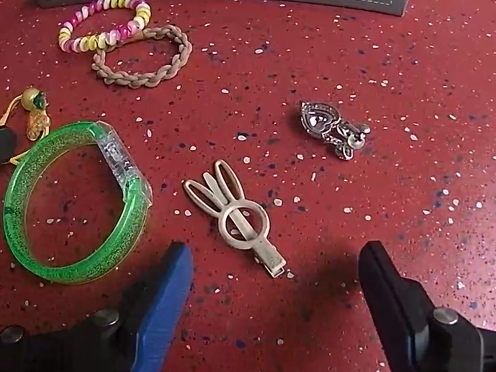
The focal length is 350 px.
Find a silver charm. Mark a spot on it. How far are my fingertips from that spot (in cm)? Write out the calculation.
Where the fingertips would meet: at (277, 257), depth ≈ 12.9 cm
Silver charm: at (322, 120), depth ≈ 15.4 cm
Forward = object depth - fingertip depth = 15.4 - 12.9 = 2.5 cm
Right of the fingertips ≈ 2.1 cm
Down from the fingertips ≈ -5.6 cm
Straight-line distance = sqrt(forward^2 + right^2 + down^2) = sqrt(2.5^2 + 2.1^2 + (-5.6)^2) = 6.5 cm
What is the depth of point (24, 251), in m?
0.115
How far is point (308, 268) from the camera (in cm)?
12.7
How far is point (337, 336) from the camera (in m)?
0.114
